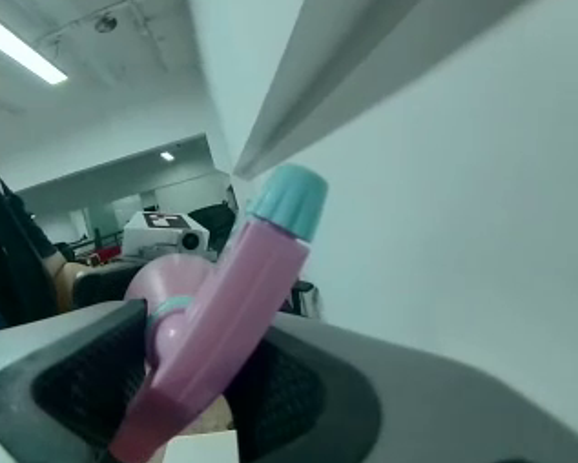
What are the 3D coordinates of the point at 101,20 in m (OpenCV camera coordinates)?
(-1.245, -1.522, 1.276)

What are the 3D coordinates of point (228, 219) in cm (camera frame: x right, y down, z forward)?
(-33.7, -6.3, 156.6)

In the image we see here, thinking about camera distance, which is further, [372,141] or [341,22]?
[372,141]

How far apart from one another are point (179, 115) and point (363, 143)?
2870 mm

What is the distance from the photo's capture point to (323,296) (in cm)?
140.2

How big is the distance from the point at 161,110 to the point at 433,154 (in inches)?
125.23

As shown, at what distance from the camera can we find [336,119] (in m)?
0.716

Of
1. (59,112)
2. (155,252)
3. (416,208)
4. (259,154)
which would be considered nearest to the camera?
(155,252)

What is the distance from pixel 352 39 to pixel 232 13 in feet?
1.346

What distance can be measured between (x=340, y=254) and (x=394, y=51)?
27.98 inches

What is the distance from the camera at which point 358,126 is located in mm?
637

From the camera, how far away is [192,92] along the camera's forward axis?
284.8cm

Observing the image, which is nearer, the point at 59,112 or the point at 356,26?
the point at 356,26

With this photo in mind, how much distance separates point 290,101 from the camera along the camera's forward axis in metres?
0.820

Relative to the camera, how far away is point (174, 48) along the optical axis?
2282 mm

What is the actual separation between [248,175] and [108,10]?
2.002 metres

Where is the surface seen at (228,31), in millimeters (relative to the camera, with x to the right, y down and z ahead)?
(-160, -676, 775)

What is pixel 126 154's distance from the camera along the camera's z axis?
278.8 centimetres

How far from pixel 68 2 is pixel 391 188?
2555mm

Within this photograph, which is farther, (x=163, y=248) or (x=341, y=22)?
(x=341, y=22)

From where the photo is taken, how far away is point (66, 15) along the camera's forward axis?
4.219ft

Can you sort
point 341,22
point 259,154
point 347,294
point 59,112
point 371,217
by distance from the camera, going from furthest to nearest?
point 59,112 > point 259,154 > point 347,294 > point 371,217 > point 341,22

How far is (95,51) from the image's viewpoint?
1.842 m
